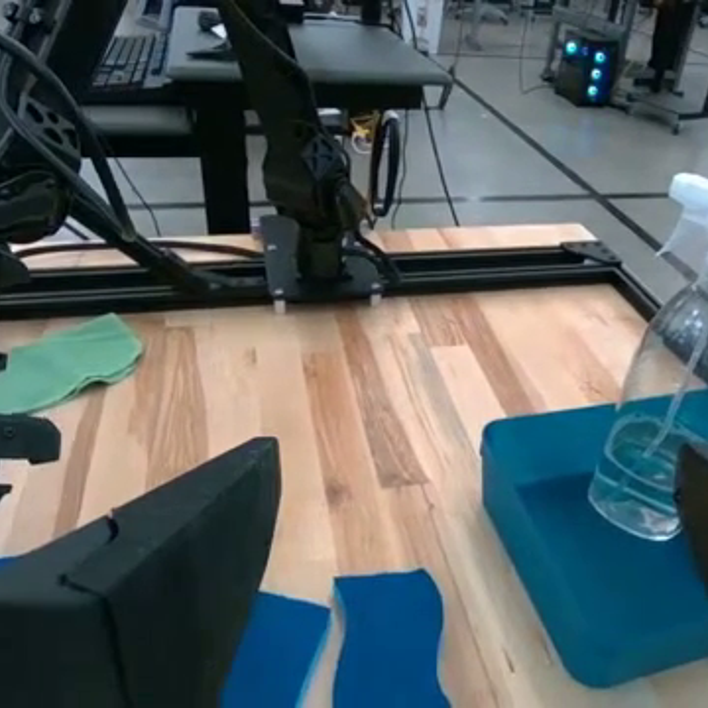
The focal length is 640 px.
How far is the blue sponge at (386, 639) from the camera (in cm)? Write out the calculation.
Actual size: about 5.8 cm
Edge pixels: (345, 639), (439, 639)
Size in the image = 439 - 345 = 94 px
Distance from the camera = focal length * actual size / size in the image = 640 * 5.8 / 94 = 39.5 cm
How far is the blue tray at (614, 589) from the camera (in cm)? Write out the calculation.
Actual size: about 18.8 cm
Edge pixels: (531, 416), (658, 669)
Size in the image = sqrt((658 - 531)^2 + (669 - 416)^2) = 283 px
Distance from the camera = focal length * actual size / size in the image = 640 * 18.8 / 283 = 42.5 cm
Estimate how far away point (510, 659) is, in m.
0.399
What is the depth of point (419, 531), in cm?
47.5
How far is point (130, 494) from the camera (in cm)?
48.4
